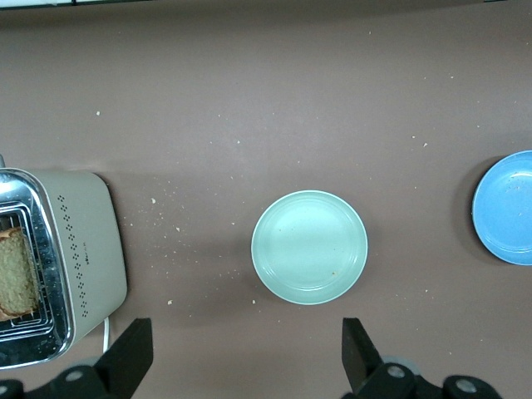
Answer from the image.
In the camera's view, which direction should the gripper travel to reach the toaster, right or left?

Left

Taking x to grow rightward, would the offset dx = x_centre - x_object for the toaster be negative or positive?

Positive

